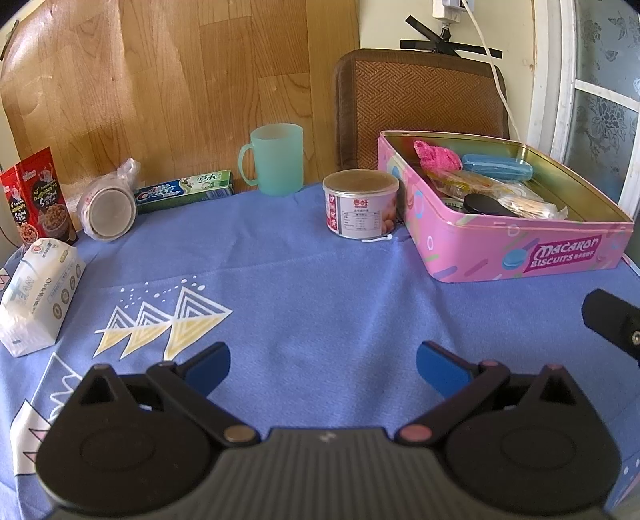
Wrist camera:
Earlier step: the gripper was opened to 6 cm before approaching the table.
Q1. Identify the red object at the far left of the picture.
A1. It is a red and black snack packet with round brown pieces pictured on it.

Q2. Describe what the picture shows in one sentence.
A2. A black gripper faces a table with a blue cloth, on which sit a mug, a round can, a pink box of odds and ends, and several packages, with a chair behind.

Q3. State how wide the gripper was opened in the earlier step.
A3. The gripper was opened to 6 cm.

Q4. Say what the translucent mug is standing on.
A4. The mug is standing on a table covered with a blue cloth.

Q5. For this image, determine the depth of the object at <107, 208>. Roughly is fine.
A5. 343mm, roughly.

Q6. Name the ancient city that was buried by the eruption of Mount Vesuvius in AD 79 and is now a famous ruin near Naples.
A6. Pompeii

